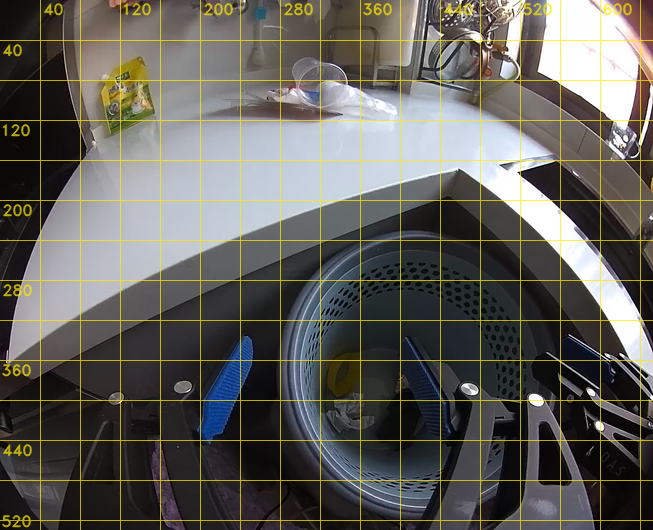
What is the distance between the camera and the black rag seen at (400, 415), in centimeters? Roughly 33.9 centimeters.
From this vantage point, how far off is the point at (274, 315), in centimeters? Roughly 23.9 centimeters.
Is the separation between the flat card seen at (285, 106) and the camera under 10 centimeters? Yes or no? No.
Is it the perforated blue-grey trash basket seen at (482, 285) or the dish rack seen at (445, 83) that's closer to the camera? The perforated blue-grey trash basket.
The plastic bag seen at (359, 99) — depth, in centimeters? Roughly 29.8 centimeters.
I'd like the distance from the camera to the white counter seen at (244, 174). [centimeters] Roughly 19.0 centimeters.
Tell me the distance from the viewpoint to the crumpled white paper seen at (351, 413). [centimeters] Roughly 34.1 centimeters.
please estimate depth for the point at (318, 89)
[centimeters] Roughly 31.0 centimeters.
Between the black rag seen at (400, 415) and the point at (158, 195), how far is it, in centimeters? Roughly 42.8 centimeters.
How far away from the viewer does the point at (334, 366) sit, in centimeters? Roughly 35.5 centimeters.
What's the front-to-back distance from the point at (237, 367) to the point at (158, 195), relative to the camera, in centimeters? Roughly 8.1 centimeters.
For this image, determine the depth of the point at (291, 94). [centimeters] Roughly 29.8 centimeters.
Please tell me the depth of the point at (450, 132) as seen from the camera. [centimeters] Roughly 30.2 centimeters.
